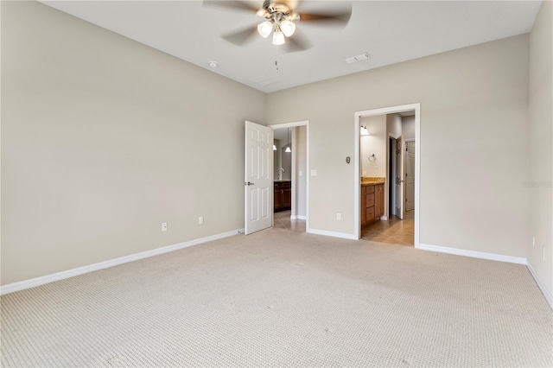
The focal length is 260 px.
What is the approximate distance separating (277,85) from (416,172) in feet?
9.19

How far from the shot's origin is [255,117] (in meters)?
5.09

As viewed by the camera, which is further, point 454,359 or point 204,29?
point 204,29

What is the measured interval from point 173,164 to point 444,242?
3.88 metres

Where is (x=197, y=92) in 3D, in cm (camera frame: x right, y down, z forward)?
(-120, -139, 400)

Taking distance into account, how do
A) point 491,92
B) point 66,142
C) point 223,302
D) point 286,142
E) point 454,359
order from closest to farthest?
point 454,359, point 223,302, point 66,142, point 491,92, point 286,142

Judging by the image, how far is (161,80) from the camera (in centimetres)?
352

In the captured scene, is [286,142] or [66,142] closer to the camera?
[66,142]

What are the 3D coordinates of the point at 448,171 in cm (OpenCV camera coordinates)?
(230, -17, 351)

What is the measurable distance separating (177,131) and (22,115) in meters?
1.62

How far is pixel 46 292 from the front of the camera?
2385mm

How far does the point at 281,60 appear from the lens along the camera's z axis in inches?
148

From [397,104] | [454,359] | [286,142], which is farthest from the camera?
[286,142]

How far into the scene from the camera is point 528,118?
9.94 ft

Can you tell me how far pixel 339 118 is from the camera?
4.46m

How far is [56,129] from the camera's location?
8.62 feet

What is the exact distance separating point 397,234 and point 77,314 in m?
4.51

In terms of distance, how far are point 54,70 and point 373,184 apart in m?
5.28

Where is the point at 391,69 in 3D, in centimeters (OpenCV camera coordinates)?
(172, -171, 392)

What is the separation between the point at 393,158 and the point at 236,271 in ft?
18.3

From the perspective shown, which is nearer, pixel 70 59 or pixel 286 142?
pixel 70 59

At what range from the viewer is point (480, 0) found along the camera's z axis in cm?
244

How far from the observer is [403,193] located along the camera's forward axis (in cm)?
658
